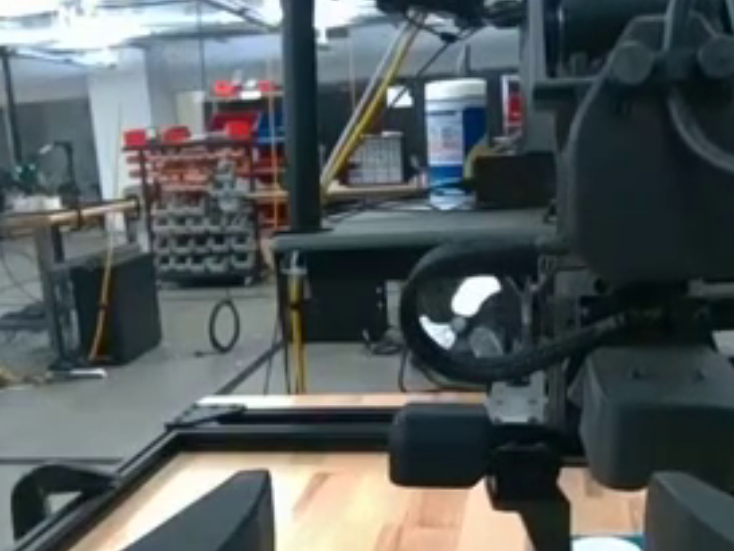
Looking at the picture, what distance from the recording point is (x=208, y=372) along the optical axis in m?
3.76

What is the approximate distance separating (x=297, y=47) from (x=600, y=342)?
2.795 feet

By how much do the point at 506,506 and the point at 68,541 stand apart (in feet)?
1.27

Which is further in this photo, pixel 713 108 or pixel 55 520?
pixel 55 520

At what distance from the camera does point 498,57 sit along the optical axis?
1.49 metres

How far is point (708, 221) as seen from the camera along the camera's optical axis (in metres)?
0.25

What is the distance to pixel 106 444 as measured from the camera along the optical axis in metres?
3.01

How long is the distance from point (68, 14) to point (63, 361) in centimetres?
211.2

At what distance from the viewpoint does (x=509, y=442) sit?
1.073 ft

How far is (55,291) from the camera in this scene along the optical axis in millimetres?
3897

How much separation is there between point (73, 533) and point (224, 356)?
11.209 ft

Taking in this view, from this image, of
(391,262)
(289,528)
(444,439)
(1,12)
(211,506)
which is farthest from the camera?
(1,12)

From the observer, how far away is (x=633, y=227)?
251 millimetres

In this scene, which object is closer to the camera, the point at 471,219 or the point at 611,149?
the point at 611,149

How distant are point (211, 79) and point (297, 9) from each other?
4.13 m

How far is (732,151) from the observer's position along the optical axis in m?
0.25

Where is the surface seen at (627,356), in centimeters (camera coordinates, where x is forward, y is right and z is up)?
(29.4, 8.9, -2.8)

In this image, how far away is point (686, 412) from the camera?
25.7cm

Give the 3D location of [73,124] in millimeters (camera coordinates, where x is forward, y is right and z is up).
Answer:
(5047, -1655, 841)

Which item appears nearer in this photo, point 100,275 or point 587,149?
point 587,149

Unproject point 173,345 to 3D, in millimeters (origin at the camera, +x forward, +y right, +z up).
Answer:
(4215, -933, -343)

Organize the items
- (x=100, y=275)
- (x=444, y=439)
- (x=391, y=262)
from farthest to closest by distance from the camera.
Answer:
(x=100, y=275), (x=391, y=262), (x=444, y=439)

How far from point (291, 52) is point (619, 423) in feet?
2.96
